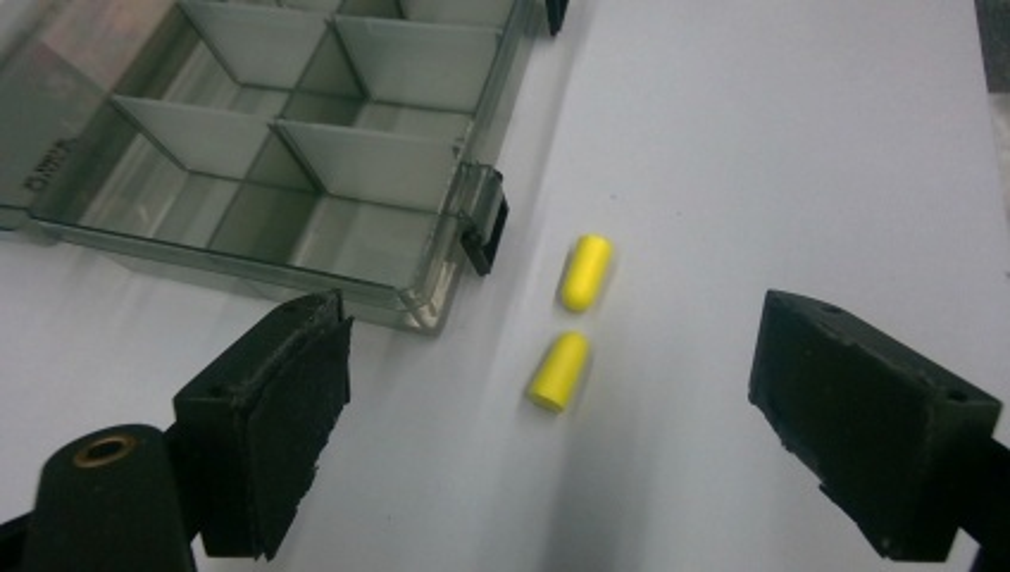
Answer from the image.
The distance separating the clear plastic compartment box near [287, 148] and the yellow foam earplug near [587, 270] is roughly 10.9 cm.
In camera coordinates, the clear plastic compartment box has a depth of 17.4 cm.
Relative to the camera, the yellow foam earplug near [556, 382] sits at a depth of 15.6 cm.
